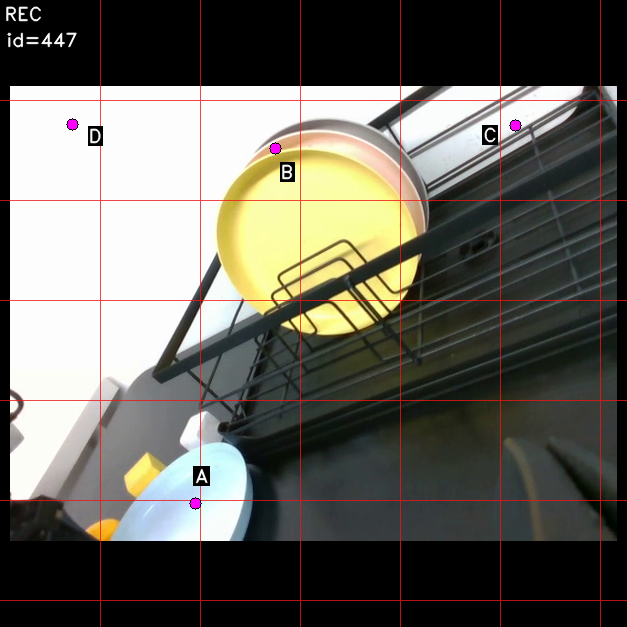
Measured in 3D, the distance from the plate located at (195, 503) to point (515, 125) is 52.7 centimeters.
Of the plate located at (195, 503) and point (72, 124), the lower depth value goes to the plate located at (195, 503).
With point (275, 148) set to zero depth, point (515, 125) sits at 14.7 centimeters.
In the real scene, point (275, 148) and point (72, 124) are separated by 33.9 centimeters, point to point.
